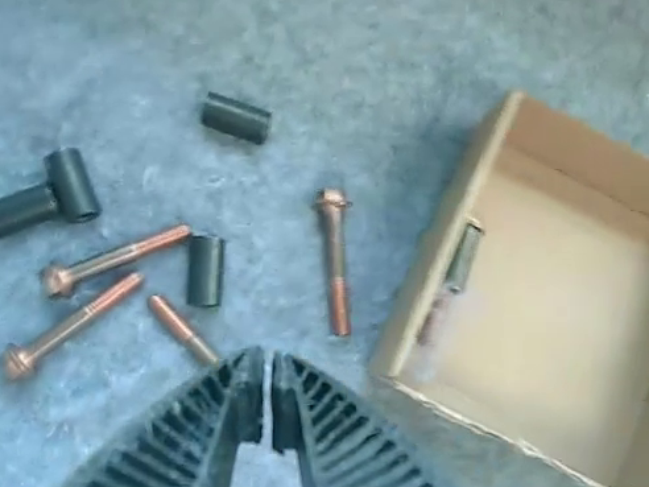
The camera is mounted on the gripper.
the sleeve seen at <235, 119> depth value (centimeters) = 30
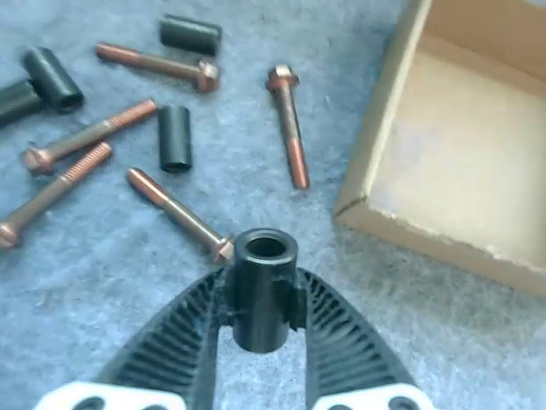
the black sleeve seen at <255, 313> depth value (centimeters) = 11
